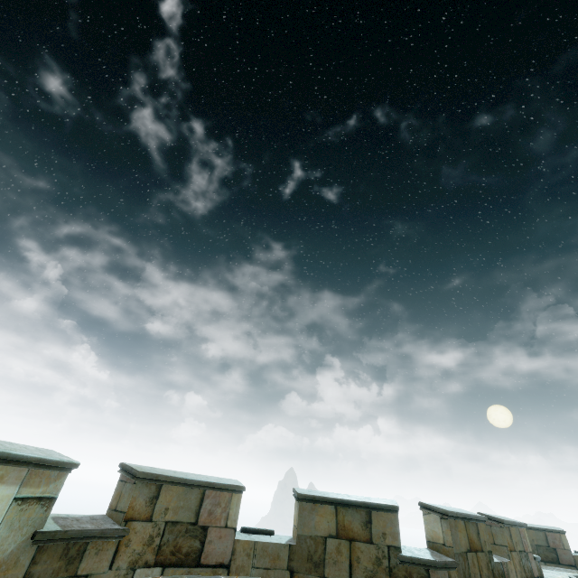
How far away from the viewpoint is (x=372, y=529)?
620cm

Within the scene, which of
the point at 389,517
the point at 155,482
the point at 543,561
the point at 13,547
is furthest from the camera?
the point at 543,561

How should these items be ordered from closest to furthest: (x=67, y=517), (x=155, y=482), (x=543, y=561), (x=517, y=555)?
(x=67, y=517), (x=155, y=482), (x=517, y=555), (x=543, y=561)

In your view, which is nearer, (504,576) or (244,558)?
(244,558)

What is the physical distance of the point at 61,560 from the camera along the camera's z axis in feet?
13.2

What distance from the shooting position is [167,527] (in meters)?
5.31

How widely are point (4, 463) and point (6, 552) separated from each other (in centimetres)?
107

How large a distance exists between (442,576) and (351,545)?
1755mm

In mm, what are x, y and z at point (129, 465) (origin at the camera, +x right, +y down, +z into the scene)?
(-2995, 3317, 5430)

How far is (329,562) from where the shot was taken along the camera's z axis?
5.98m

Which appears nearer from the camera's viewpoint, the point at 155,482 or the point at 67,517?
the point at 67,517

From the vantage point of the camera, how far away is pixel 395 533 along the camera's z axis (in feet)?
20.0

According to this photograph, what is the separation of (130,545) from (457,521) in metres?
6.84

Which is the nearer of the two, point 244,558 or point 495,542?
point 244,558

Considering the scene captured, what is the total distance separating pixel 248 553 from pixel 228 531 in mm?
583

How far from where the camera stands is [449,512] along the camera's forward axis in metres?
6.39

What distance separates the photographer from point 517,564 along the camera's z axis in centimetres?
802

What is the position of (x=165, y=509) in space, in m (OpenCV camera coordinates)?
(-2.30, 4.11, 5.38)

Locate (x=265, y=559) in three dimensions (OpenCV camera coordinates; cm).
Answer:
(-47, 550, 588)

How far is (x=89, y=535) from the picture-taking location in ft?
14.3

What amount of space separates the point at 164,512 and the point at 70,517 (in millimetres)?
1490

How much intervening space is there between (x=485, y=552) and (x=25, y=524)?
9.43m

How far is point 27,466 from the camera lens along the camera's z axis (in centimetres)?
367
